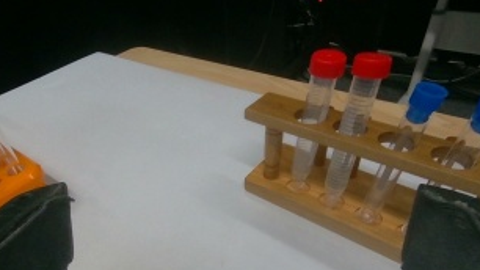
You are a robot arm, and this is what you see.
Q1. left or right: which way should the red cap near (325, 66) move to be centred horizontally in the shot?
A1. left

Q2. Is the red cap near (325, 66) too broad to fit between fingers with a 4.8 cm opening? Write 1 for yes and 0 for no.
A2. 0

Q3. Toward the wooden rack near (275, 110) in the image: is the red cap near (325, 66) moved up or down?
A3. down

